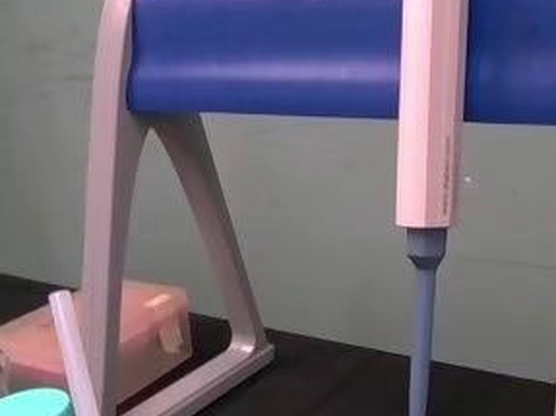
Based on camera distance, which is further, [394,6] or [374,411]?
[374,411]

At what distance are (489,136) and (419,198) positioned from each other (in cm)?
46.5

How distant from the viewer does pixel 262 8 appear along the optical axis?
1.291ft

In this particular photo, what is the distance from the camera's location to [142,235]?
1.137 metres

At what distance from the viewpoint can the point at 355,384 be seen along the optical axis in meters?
0.525

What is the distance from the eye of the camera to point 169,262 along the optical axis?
1.119 meters

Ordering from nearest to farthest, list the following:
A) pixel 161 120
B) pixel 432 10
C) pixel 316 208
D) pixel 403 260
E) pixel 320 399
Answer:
1. pixel 432 10
2. pixel 161 120
3. pixel 320 399
4. pixel 403 260
5. pixel 316 208

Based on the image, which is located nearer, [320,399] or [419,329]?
[419,329]

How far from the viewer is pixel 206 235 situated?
0.532 metres

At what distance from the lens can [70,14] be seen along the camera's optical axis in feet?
3.575

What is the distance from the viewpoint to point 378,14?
0.353 metres

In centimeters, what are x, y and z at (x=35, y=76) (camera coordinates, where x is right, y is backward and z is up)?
(-34.3, -117.8, 19.0)

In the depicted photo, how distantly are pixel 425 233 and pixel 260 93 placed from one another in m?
0.128

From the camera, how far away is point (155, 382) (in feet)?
1.868

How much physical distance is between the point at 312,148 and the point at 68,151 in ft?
1.468

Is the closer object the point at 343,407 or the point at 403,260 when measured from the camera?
the point at 343,407

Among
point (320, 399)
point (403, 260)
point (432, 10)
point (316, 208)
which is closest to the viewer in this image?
point (432, 10)

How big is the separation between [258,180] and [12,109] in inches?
18.86

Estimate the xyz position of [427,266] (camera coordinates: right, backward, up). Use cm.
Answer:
(6.4, -32.0, -2.5)

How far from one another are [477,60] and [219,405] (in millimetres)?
308

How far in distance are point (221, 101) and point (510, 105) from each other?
16.0cm

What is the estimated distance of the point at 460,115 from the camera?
316 mm

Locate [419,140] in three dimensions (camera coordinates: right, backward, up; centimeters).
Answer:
(5.8, -30.8, 2.8)
